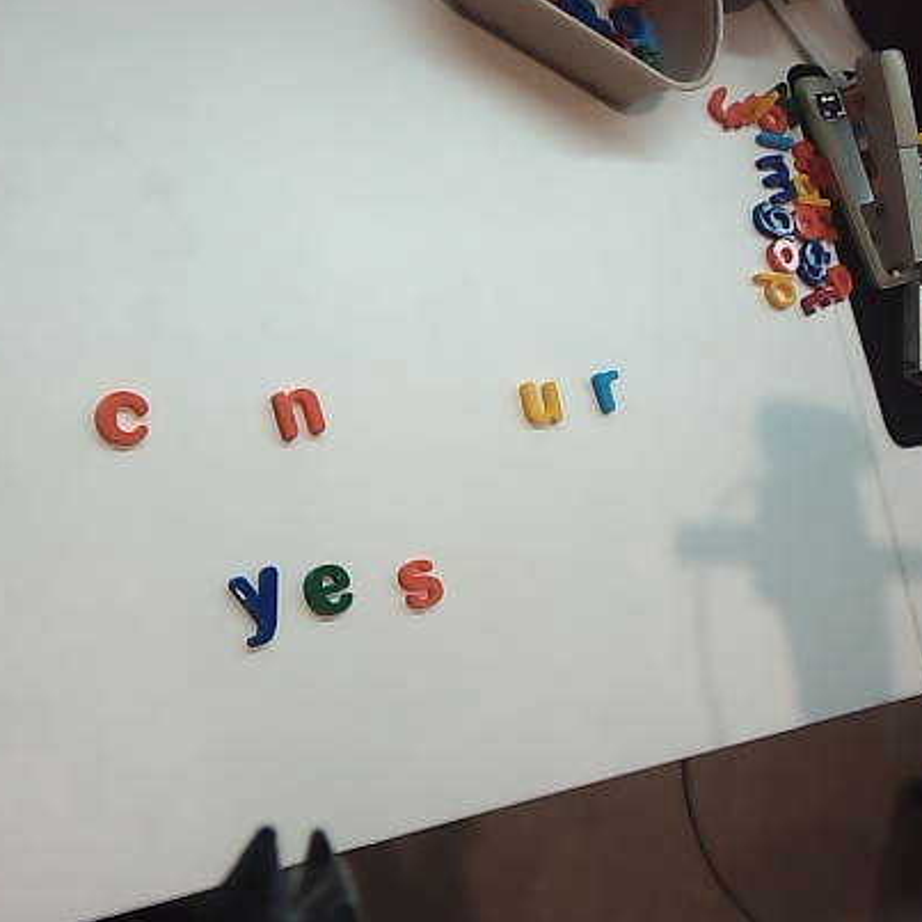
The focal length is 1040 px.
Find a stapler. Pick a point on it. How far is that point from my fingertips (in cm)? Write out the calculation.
Where the fingertips would meet: at (288, 869), depth ≈ 9.5 cm
Stapler: at (886, 209), depth ≈ 72.4 cm
Ahead = object depth − fingertip depth = 72.4 − 9.5 = 62.9 cm
Right of the fingertips ≈ 35.3 cm
Down from the fingertips ≈ -20.7 cm
Distance = √(ahead² + right² + down²) = √(62.9² + 35.3² + (-20.7)²) = 75.0 cm
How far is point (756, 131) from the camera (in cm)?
72.3
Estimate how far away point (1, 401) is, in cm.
43.7
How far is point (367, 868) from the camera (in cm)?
125.6
